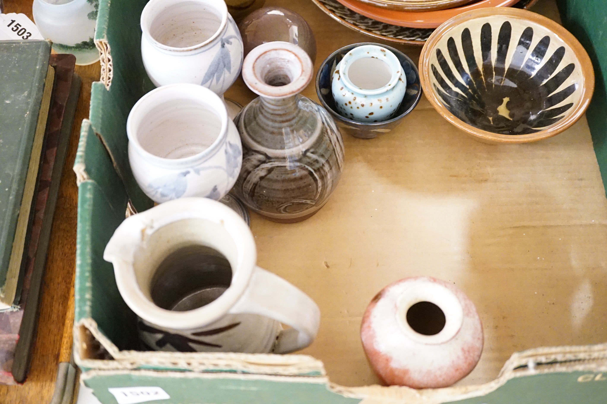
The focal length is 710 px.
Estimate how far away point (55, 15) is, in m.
0.75
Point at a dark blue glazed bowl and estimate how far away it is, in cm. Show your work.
Pixel: (370, 126)
Edge pixels: (316, 91), (419, 98)
Span in pixels = sqrt((419 - 316)^2 + (98 - 91)^2) = 103 px
True span ≈ 10.6 cm
Distance from the camera = focal length * true span / span in pixels = 710 * 10.6 / 103 = 73.1 cm
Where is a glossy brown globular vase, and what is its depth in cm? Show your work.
Pixel: (286, 137)
Edge pixels: (275, 42), (293, 222)
Span in pixels = sqrt((293 - 275)^2 + (222 - 42)^2) = 181 px
True span ≈ 15.6 cm
Distance from the camera = focal length * true span / span in pixels = 710 * 15.6 / 181 = 61.2 cm
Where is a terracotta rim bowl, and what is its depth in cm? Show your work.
Pixel: (507, 75)
Edge pixels: (419, 60), (593, 90)
Span in pixels = sqrt((593 - 419)^2 + (90 - 60)^2) = 177 px
True span ≈ 18.2 cm
Distance from the camera = focal length * true span / span in pixels = 710 * 18.2 / 177 = 73.0 cm
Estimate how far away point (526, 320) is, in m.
0.65
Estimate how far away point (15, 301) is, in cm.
61.9
